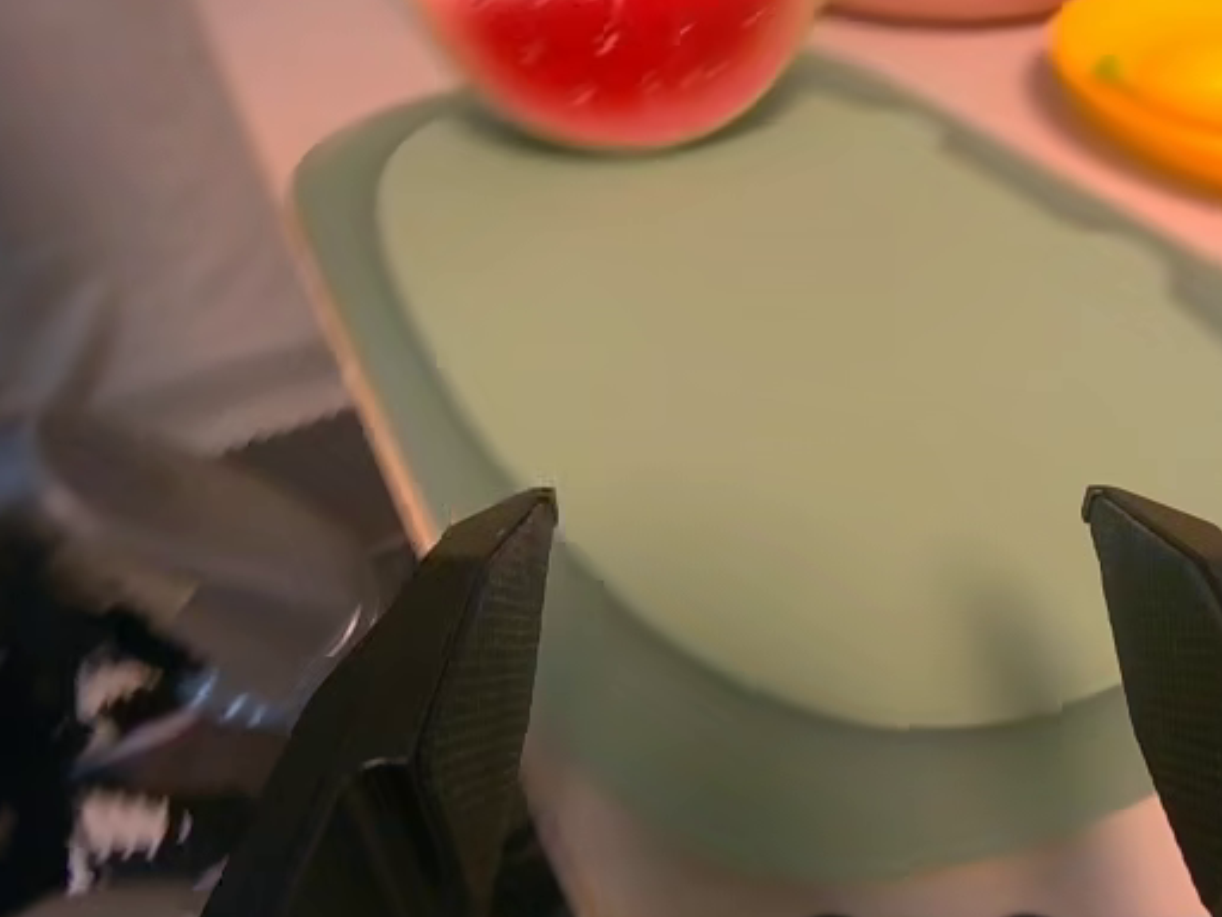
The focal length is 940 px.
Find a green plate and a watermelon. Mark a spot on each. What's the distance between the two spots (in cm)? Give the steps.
Green plate: pixel (822, 359), depth ≈ 23.9 cm
Watermelon: pixel (631, 41), depth ≈ 29.2 cm
Offset across the image ≈ 11.9 cm
Depth offset = 29.2 − 23.9 = 5.3 cm
Straight-line distance = √(offset across the image² + depth offset²) = √(11.9² + 5.3²) = 13.0 cm
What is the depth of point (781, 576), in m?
0.19
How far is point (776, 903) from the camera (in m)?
0.15
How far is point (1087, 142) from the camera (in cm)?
32.0
